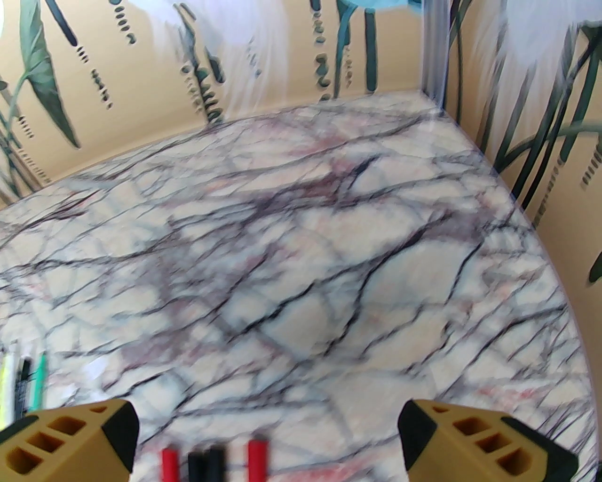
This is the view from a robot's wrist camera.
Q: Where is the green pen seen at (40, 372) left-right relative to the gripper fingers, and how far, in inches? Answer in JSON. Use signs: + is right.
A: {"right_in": -10.8}
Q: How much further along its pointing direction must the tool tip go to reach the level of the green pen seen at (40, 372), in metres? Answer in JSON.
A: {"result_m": 0.113}
